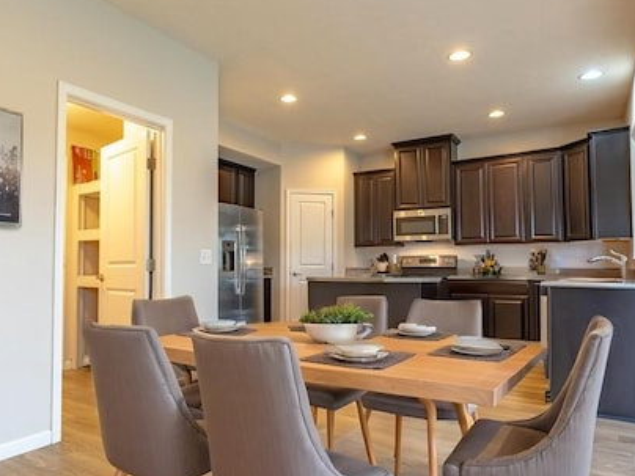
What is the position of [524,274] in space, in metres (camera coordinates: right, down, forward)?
(2.43, 0.44, 6.05)

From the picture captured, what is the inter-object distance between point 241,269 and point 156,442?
158 inches

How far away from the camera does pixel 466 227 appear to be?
20.0 ft

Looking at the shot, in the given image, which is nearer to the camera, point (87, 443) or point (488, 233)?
point (87, 443)

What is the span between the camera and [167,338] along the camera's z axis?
6.50 ft

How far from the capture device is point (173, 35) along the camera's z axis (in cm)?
334

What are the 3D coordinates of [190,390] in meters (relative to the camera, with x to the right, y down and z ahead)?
(-0.57, 0.68, 2.12)

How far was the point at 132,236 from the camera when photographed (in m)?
3.48

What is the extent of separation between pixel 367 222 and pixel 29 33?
477 centimetres

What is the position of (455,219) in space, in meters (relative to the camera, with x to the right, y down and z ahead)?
(1.65, -0.22, 6.15)

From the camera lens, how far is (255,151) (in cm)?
597

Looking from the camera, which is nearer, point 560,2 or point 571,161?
point 560,2

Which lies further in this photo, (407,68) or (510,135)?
(510,135)

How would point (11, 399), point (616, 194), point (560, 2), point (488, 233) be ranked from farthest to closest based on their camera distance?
1. point (488, 233)
2. point (616, 194)
3. point (560, 2)
4. point (11, 399)

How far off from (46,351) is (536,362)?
7.77ft

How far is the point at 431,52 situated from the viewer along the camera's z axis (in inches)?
149

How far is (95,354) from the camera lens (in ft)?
4.69

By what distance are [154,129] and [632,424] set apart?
144 inches

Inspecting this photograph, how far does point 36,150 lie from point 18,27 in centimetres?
64

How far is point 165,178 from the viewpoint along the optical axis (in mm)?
3323

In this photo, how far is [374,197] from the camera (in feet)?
21.8

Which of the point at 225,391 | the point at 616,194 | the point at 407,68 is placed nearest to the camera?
the point at 225,391

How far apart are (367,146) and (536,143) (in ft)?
6.60
